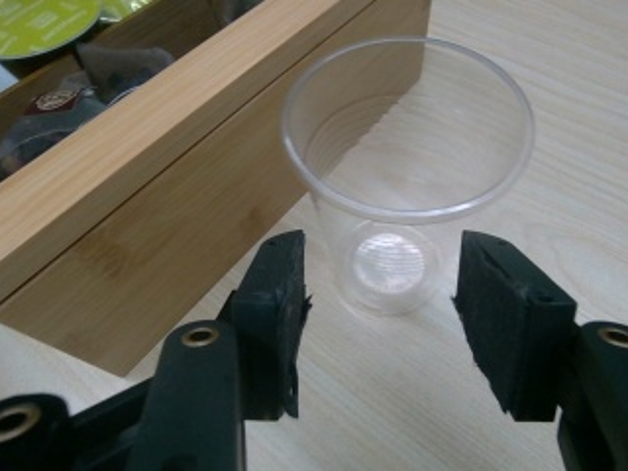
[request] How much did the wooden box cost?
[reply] I can't tell its price from the photo.
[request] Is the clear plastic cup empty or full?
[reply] Empty
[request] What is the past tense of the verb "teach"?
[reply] Taught
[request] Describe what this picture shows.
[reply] Two black gripper fingers are in front of a clear plastic cup on a pale wood-grain surface, beside a wooden box with packets in it.
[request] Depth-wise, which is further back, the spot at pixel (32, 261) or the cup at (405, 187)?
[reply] cup at (405, 187)
